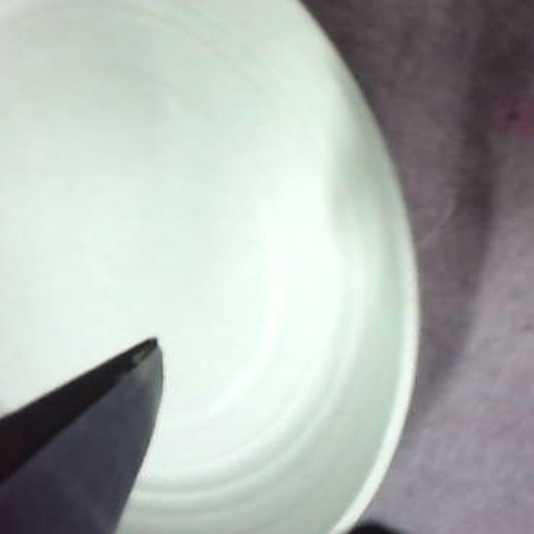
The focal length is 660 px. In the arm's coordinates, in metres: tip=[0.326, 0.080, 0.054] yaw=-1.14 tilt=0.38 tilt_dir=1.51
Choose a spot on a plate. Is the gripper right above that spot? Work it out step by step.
Plate: pixel (136, 149)
Where the gripper would land: (410, 301)
Gap right in the image ≈ -0.082 m
Gap up in the image ≈ 0.037 m
Image right, in the arm's axes = (cos(yaw), sin(yaw)) = (cos(-1.14), sin(-1.14)) = (0.418, -0.909)
Image up, in the arm's axes = (-sin(yaw), cos(yaw)) = (0.909, 0.418)
Move = gap right × image right + gap up × image up = -0.082 × (0.418, -0.909) + 0.037 × (0.909, 0.418) = (-0.001, 0.090) m
New position = tip + move = (0.326, 0.080) + (-0.001, 0.090) = (0.325, 0.170) m
Distance to move = √((-0.001)² + 0.090²) = 0.090 m
Lined up (within 0.02 m)? 0.090 ≥ 0.02, so no
